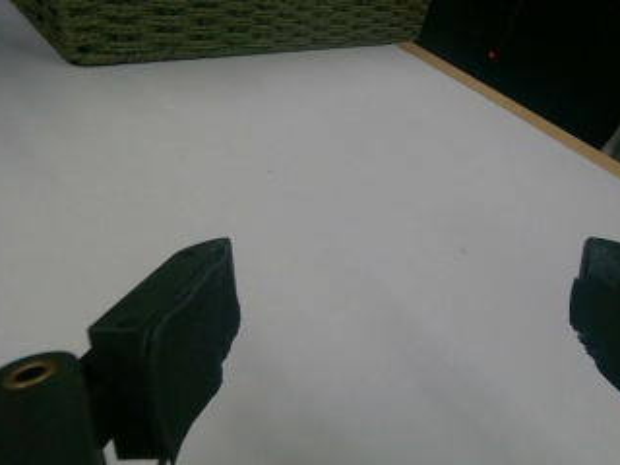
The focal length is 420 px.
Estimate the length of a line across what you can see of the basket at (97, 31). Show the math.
True span ≈ 36.7 cm
Opposite edges: (39, 32), (419, 32)
Apparent span = 419 - 39 = 380 px
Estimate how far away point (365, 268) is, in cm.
21.3
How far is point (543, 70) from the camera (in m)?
1.663
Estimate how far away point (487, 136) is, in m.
0.371
